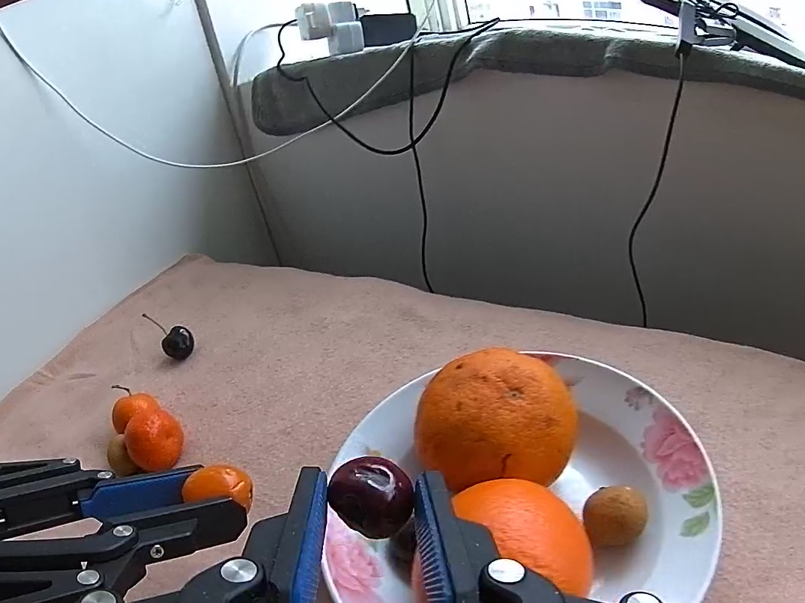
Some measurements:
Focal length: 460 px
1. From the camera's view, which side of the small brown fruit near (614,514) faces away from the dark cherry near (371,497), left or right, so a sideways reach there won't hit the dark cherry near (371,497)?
Right.
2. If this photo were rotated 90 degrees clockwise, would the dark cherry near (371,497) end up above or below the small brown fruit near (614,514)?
Above.
